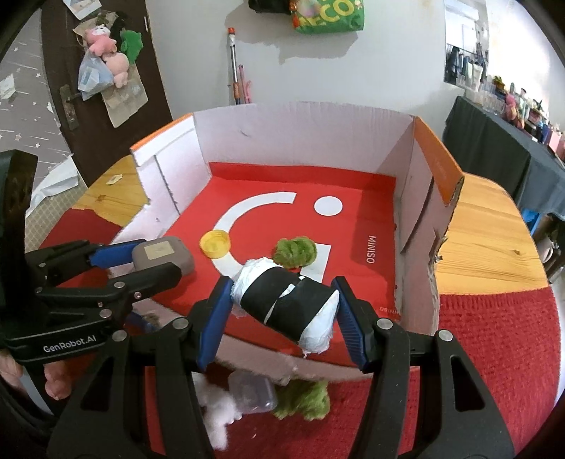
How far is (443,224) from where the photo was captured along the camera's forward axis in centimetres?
10.8

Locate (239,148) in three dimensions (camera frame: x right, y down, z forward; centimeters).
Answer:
(-5.5, -10.2, 27.4)

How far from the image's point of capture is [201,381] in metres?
0.115

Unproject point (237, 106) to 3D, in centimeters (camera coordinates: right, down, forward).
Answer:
(-5.3, -14.6, 23.6)

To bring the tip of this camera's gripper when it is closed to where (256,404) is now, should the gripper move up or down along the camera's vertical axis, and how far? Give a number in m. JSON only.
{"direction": "down", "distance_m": 0.075}

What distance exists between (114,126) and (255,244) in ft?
4.234

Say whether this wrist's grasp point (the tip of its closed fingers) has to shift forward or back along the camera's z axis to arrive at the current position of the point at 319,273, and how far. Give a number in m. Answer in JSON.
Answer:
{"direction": "forward", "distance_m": 0.055}

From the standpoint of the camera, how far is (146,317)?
126mm

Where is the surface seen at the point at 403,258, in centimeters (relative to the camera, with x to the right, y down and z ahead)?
(11.6, 3.1, 18.2)

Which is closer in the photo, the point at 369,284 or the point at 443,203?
the point at 443,203

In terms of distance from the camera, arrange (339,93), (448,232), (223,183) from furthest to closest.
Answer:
(339,93) → (223,183) → (448,232)

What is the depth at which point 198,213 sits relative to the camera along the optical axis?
0.264 m

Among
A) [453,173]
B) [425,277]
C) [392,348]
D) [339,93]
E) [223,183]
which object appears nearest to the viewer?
[392,348]

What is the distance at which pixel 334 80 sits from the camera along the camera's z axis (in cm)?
94.0

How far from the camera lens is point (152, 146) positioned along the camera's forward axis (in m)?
0.202

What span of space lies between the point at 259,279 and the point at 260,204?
0.536 ft

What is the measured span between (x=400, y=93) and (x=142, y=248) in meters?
1.256

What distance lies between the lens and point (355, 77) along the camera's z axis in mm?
893

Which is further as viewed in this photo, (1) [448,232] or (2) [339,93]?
(2) [339,93]

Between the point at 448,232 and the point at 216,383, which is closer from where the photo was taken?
the point at 216,383

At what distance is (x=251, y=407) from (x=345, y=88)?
4.101 ft

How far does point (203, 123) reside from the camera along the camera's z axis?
0.259 metres

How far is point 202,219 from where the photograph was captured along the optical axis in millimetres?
254

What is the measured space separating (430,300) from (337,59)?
3.858ft

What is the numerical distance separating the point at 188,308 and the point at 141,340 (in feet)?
0.359

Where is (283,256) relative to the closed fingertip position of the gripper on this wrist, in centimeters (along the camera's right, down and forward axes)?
(0.1, -1.0, 5.0)

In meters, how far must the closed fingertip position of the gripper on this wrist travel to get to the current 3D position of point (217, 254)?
0.101
